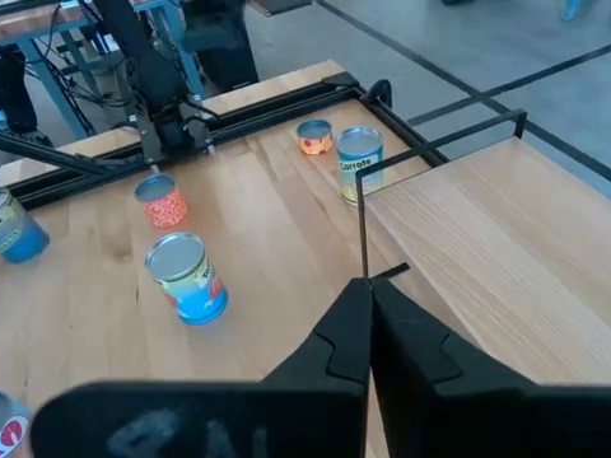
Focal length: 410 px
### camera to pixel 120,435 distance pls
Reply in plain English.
About 3.6 centimetres.

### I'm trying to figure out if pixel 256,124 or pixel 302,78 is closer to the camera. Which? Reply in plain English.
Pixel 256,124 is the nearer one.

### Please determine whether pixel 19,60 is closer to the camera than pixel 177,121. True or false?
False

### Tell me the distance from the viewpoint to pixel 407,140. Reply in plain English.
About 71.0 centimetres.

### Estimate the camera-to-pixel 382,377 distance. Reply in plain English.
Approximately 8.5 centimetres.

